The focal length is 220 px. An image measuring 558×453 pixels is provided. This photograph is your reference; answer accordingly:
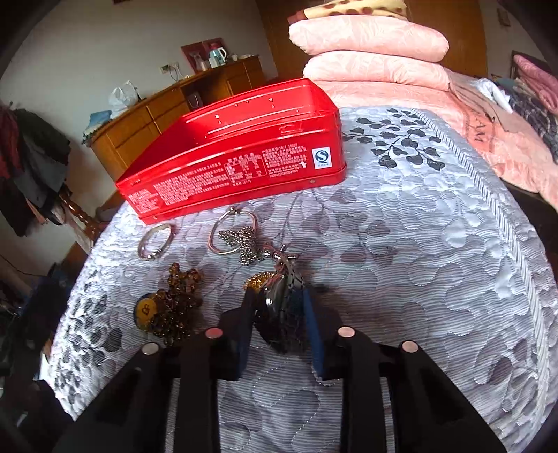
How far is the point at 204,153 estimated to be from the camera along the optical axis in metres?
0.164

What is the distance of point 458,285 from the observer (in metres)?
0.100

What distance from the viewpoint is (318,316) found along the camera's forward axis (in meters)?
0.088

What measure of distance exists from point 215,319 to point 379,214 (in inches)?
5.68

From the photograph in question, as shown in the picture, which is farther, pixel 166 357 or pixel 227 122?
pixel 227 122

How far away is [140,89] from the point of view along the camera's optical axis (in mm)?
1348

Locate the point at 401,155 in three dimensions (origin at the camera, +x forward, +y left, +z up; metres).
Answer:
(0.198, -0.136, 0.091)

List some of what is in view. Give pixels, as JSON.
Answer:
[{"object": "thinner ring-shaped bangle", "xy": [233, 230]}, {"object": "small gold sparkly ornament", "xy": [260, 279]}, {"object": "silver bead chain", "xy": [244, 244]}]

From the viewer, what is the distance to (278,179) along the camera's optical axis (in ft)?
0.611

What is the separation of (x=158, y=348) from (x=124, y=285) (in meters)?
0.158

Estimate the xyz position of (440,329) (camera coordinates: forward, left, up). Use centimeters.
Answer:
(8.9, -9.3, -5.3)

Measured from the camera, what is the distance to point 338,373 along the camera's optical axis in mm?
63

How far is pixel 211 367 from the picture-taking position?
0.197 feet

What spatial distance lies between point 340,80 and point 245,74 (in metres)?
1.930

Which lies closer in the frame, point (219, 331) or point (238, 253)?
point (219, 331)

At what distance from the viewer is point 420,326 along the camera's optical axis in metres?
0.095

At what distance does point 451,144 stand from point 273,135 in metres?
0.238

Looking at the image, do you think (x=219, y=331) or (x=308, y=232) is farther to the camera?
(x=308, y=232)
